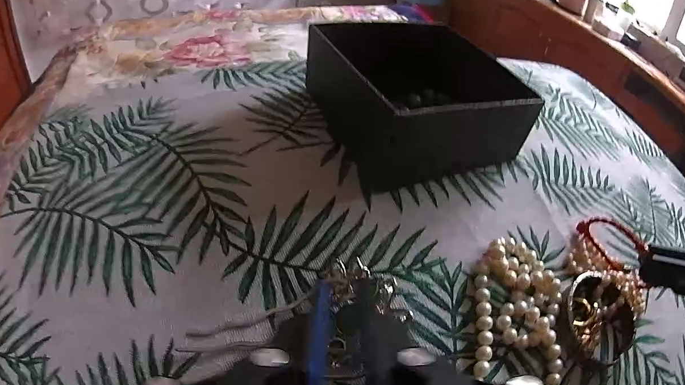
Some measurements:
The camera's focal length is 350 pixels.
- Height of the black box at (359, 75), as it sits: 6 cm
